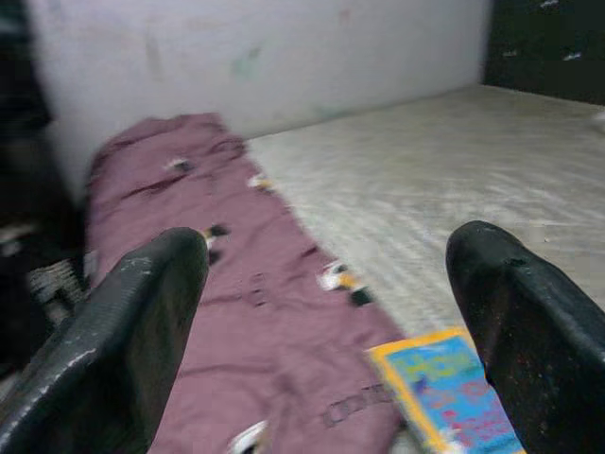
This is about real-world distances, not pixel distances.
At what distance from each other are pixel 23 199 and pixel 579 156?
1.358 meters

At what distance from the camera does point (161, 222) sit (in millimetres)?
851

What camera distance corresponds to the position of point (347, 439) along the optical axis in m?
0.390

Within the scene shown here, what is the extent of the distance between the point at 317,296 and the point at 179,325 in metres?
0.530

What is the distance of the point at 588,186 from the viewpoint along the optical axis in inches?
33.32

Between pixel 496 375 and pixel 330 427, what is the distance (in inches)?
14.61

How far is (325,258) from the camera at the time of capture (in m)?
0.699

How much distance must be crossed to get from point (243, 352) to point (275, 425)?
13.9 cm

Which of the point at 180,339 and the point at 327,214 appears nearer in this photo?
the point at 180,339

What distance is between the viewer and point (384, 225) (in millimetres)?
795

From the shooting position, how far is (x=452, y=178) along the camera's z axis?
36.94 inches

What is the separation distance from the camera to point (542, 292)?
0.064 m

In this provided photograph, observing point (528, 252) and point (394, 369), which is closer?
point (528, 252)

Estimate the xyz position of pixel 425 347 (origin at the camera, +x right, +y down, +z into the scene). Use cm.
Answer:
(15.9, 16.0, 50.6)

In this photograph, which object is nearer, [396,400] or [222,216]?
[396,400]

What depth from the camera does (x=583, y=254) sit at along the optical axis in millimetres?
657

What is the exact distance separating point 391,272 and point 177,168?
67.0 cm

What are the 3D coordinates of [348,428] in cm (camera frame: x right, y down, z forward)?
(4.5, 21.2, 40.0)

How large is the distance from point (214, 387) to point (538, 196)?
29.99 inches

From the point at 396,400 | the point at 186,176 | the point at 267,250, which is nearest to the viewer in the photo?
the point at 396,400

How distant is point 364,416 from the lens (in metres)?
0.410

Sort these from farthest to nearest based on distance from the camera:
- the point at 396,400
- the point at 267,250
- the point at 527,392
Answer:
1. the point at 267,250
2. the point at 396,400
3. the point at 527,392

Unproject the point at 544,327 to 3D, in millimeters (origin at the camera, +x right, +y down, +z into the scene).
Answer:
(39, 17, 63)
